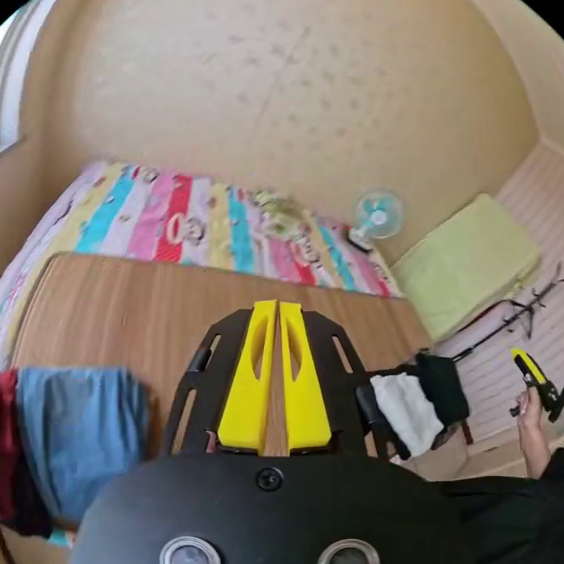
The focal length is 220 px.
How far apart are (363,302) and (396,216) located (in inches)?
33.37

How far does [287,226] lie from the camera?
149.0 cm

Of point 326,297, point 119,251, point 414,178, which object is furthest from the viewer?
point 414,178

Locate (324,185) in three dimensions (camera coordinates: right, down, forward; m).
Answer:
(0.361, -0.842, 1.790)

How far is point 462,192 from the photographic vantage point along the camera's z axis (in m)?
1.978

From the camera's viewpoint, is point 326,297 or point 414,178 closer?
point 326,297

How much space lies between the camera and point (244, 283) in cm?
100.6

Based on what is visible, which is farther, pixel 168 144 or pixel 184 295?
pixel 168 144

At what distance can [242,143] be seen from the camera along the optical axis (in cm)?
140.7

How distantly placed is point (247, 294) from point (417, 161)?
2011mm

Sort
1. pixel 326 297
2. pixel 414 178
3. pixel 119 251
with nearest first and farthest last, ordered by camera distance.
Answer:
pixel 119 251
pixel 326 297
pixel 414 178

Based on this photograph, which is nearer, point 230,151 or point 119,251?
point 119,251

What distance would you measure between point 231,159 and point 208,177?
0.224 m

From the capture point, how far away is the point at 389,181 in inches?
72.39

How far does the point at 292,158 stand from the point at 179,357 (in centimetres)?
157.1

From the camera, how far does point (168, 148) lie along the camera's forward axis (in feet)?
4.217

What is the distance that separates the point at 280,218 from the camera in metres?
1.494

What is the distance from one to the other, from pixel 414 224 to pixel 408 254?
17.71 inches

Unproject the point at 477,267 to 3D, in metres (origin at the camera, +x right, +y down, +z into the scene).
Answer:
(2.222, -0.237, 1.917)

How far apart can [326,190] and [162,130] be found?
4.538 ft

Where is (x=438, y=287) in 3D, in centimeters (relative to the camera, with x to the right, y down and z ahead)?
(185.9, 1.2, 221.4)

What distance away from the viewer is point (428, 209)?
214.9cm

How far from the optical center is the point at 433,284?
2.270m
